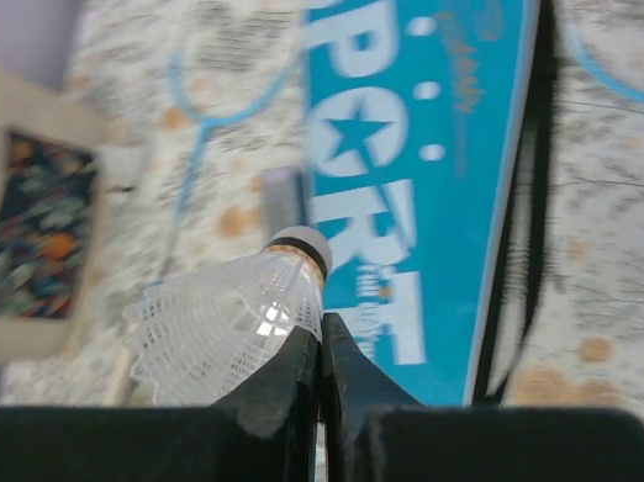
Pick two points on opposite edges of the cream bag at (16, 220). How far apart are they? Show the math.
True span ~ 33.7 cm
Opposite edges: (16, 78), (16, 358)
Apparent span = 358 - 78 = 280 px
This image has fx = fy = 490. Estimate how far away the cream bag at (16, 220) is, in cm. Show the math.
Distance from the camera = focal length * true span / apparent span = 490 * 33.7 / 280 = 59.0 cm
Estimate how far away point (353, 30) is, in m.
0.498
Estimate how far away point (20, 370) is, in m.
0.717
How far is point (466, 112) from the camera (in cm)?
43.6
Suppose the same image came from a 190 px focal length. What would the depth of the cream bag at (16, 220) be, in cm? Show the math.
Distance from the camera = focal length * true span / apparent span = 190 * 33.7 / 280 = 22.9 cm
